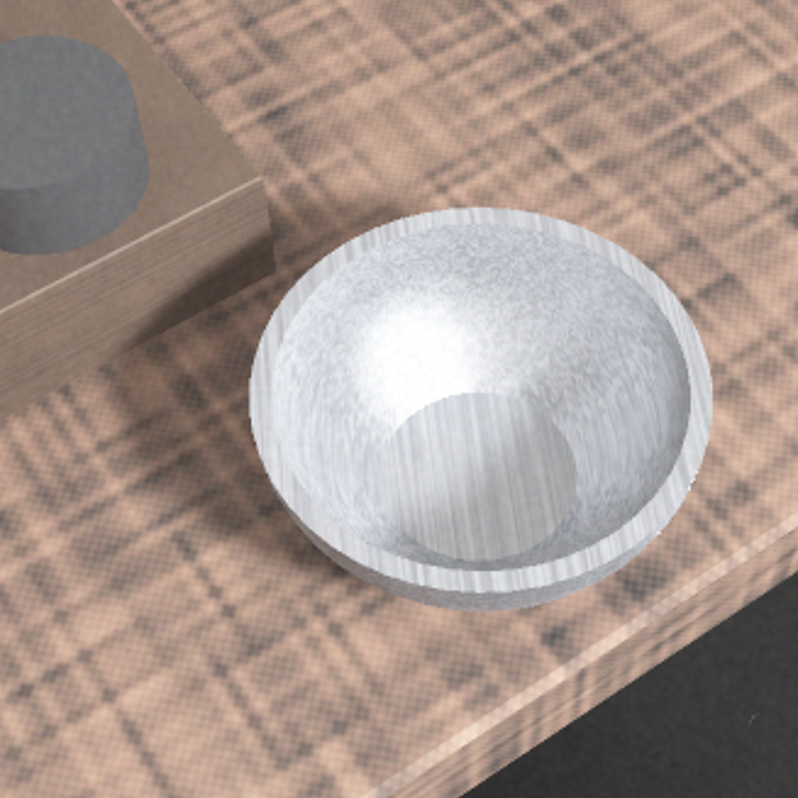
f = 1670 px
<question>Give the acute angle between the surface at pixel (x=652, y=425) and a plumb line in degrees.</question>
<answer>32 degrees</answer>
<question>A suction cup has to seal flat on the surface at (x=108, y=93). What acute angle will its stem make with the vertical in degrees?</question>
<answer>0 degrees</answer>
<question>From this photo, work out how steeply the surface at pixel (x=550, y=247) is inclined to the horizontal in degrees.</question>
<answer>81 degrees</answer>
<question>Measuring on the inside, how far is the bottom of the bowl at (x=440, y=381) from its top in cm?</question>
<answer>3 centimeters</answer>
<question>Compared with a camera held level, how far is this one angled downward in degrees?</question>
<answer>56 degrees</answer>
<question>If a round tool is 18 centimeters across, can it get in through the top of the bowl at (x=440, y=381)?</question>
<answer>nope</answer>
